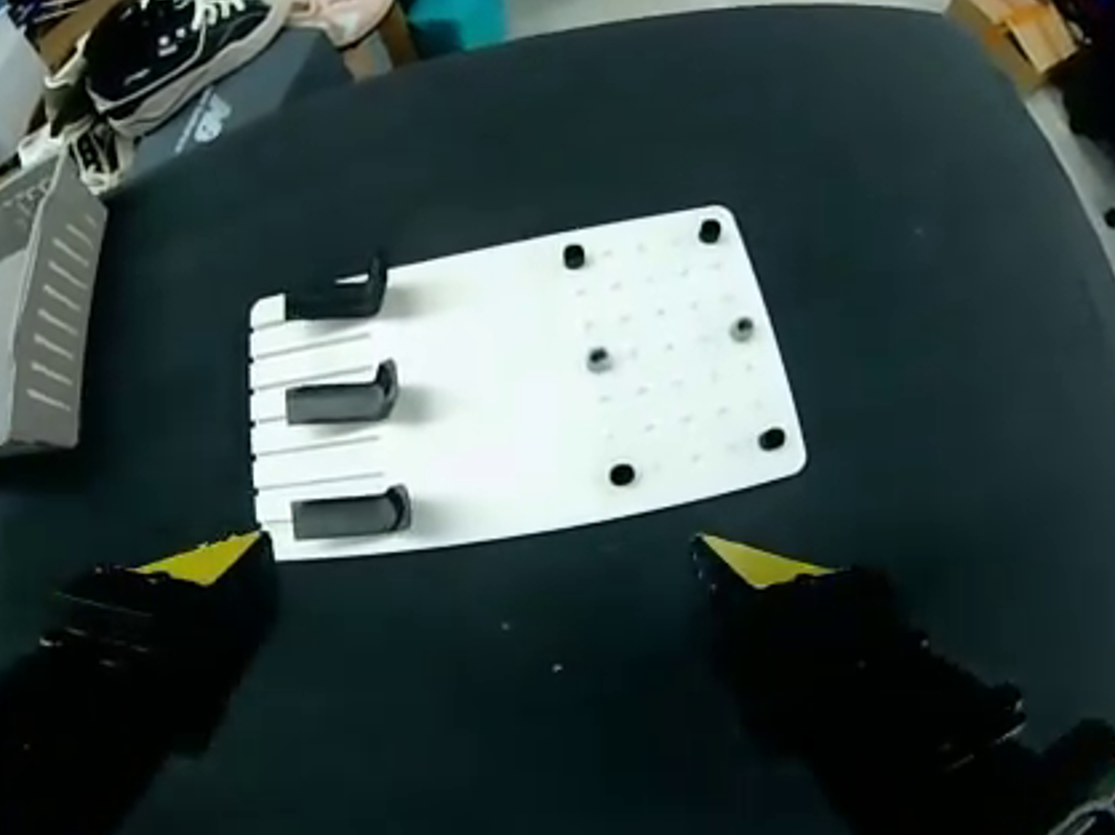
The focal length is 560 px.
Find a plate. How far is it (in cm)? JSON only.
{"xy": [526, 372], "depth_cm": 29.3}
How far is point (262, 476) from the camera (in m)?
0.30
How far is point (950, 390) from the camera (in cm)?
25.1
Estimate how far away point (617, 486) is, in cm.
26.5
